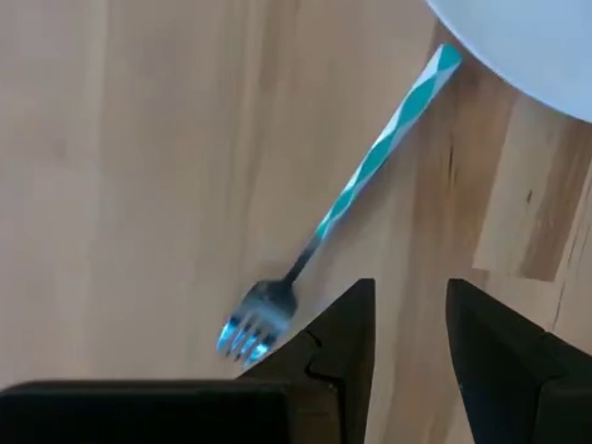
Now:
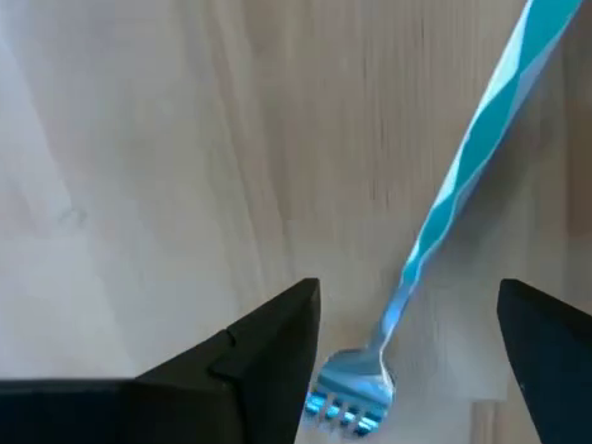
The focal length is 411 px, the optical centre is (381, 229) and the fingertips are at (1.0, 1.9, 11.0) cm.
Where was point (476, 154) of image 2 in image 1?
[370, 166]
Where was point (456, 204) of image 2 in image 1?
[355, 191]
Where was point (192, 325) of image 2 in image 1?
[161, 258]
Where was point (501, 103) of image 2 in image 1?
[387, 140]
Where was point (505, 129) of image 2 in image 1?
[387, 155]
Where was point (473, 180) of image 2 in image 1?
[367, 179]
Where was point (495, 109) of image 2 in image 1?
[383, 143]
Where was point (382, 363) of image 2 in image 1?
[291, 293]
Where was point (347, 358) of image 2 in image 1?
[263, 287]
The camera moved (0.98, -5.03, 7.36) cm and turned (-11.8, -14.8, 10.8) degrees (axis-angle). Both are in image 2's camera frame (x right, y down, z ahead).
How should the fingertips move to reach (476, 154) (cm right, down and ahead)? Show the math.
In image 1: (370, 166)
Lens distortion: small
Corrected for the turn = (370, 166) rotated by (11.8, 14.8, -10.8) degrees = (459, 66)
Disparity in y = 66 − 154 = -88 px
Pixels from centre = 66 − 229 = -163 px
Depth = (focal length × move down − pixels from centre × move ahead) ÷ disparity = (411 × (-5.03) − (-163) × 7.36) ÷ (-88) = (-2067.33 − (-1199.68)) ÷ (-88) = -867.65 ÷ (-88) = 9.9 cm
Right of the camera = (x − centre x) × depth ÷ focal length = (476 − 381) × 9.9 ÷ 411 = 2.3 cm
Down from the camera = (y − centre y) × depth ÷ focal length = (154 − 229) × 9.9 ÷ 411 = -1.8 cm
Offset = (right, down, depth) − fingertips = (2.3, -1.8, 9.9) − (1.0, 1.9, 11.0) = (1.3, -3.7, -1.1) cm
Between the fingers? no
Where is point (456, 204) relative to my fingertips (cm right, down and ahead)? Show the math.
In image 1: (355, 191)
Lens distortion: small
Corrected for the turn = (355, 191) rotated by (11.8, 14.8, -10.8) degrees = (448, 97)
Disparity in y = 97 − 204 = -107 px
Pixels from centre = 97 − 229 = -132 px
Depth = (focal length × move down − pixels from centre × move ahead) ÷ disparity = (411 × (-5.03) − (-132) × 7.36) ÷ (-107) = (-2067.33 − (-971.52)) ÷ (-107) = -1095.81 ÷ (-107) = 10.2 cm
Right of the camera = (x − centre x) × depth ÷ focal length = (456 − 381) × 10.2 ÷ 411 = 1.9 cm
Down from the camera = (y − centre y) × depth ÷ focal length = (204 − 229) × 10.2 ÷ 411 = -0.6 cm
Offset = (right, down, depth) − fingertips = (1.9, -0.6, 10.2) − (1.0, 1.9, 11.0) = (0.9, -2.5, -0.8) cm
Between the fingers? no
